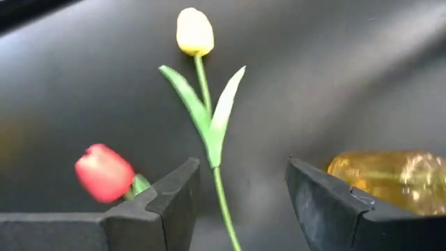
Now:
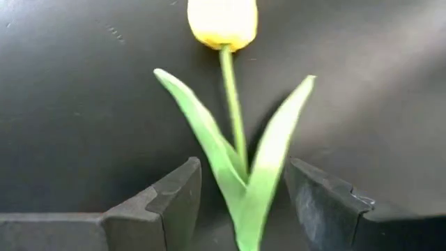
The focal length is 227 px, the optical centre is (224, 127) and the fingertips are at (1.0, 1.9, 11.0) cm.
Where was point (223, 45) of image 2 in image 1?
[195, 52]
